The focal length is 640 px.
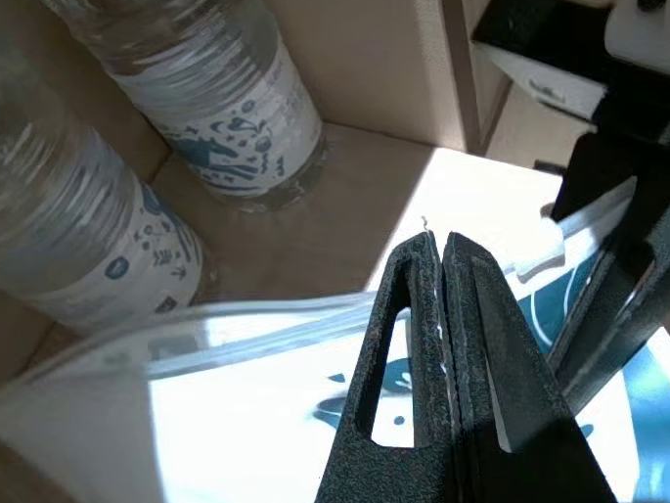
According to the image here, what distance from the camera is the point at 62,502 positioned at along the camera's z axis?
293 millimetres

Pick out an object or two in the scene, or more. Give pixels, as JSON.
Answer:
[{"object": "printed bag", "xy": [245, 404]}]

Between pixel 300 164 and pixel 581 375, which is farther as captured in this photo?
pixel 300 164

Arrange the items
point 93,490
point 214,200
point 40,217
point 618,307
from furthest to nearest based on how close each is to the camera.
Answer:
point 214,200 > point 93,490 > point 40,217 > point 618,307

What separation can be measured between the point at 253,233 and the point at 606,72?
22.3 cm

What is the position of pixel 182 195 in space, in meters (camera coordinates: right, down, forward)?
(-0.084, -0.031, 0.361)

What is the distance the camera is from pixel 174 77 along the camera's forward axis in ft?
0.83

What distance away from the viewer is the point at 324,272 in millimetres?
311

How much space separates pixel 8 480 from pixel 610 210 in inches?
11.64

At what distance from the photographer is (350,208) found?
1.066ft

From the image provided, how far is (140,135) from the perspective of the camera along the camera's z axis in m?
0.35

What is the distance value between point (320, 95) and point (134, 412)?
18.0cm

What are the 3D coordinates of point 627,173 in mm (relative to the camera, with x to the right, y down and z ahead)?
(67, -18, 142)

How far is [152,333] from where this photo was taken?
11.27 inches

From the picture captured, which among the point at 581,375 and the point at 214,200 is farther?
the point at 214,200

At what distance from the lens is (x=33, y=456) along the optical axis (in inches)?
12.09

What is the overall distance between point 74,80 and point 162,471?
0.604 feet

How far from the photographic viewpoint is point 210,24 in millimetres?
248
